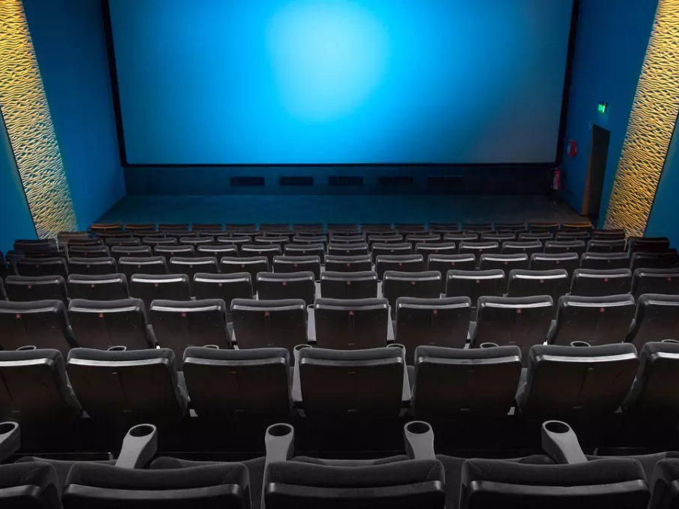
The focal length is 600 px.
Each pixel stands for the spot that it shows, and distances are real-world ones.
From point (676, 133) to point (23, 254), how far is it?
8.59 m

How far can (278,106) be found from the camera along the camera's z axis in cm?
1217

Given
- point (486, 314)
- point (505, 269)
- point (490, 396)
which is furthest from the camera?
point (505, 269)

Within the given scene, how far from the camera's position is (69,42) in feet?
33.3

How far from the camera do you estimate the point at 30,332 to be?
3759 millimetres

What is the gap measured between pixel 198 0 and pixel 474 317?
942 centimetres

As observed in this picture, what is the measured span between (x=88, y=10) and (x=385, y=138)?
614cm

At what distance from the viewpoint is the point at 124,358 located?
2.67 metres

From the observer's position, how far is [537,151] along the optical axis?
12.5 m

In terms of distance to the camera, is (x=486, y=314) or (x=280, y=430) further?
(x=486, y=314)

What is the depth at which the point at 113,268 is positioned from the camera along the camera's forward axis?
18.2 ft

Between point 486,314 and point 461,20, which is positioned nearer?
point 486,314

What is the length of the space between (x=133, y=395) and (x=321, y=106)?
33.3 ft

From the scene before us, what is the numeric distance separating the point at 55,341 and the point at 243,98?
912cm

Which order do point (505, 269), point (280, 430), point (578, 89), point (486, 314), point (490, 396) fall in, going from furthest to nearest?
point (578, 89), point (505, 269), point (486, 314), point (490, 396), point (280, 430)

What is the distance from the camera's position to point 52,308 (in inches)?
145

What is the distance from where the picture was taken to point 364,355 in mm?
2666

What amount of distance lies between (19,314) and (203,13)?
30.7 feet

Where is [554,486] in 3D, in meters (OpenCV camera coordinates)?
(0.56, 0.60, 1.53)

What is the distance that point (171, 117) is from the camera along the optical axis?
12.3m

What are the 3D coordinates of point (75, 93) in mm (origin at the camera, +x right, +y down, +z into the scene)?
(-4580, -2796, 10330)

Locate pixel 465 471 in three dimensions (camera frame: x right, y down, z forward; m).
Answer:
(0.33, 0.58, 1.58)

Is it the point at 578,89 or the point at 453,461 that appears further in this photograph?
the point at 578,89
